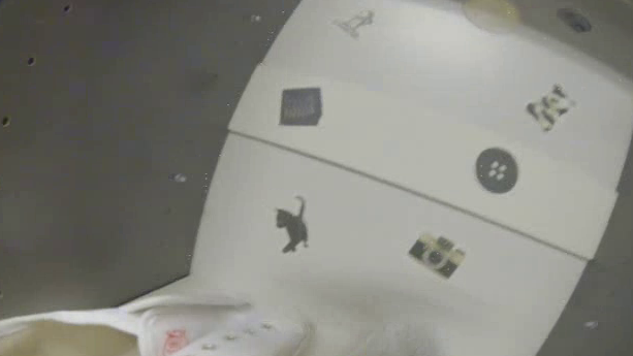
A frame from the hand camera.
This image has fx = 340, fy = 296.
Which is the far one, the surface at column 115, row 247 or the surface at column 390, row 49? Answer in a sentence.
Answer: The surface at column 390, row 49 is further away.
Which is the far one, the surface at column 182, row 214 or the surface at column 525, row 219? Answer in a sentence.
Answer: The surface at column 182, row 214 is further away.
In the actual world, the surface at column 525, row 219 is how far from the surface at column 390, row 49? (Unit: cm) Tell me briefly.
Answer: Somewhere around 20.2 cm.
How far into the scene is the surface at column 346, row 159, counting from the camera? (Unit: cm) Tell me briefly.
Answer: About 27.4 cm.
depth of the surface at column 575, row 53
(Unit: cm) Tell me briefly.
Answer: Close to 23.4 cm.
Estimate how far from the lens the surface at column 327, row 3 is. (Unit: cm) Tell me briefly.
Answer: Maybe 29.2 cm.
